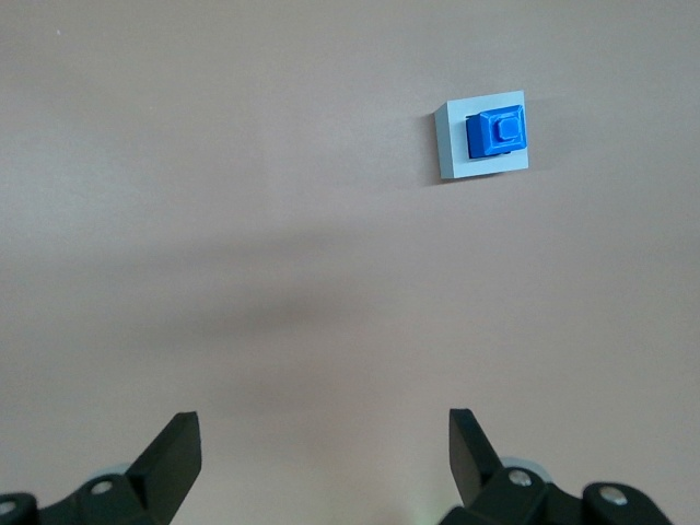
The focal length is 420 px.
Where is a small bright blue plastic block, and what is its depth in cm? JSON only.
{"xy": [499, 141], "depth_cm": 46.9}
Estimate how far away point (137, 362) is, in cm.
63.5
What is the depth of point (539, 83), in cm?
55.9
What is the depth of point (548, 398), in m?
0.642
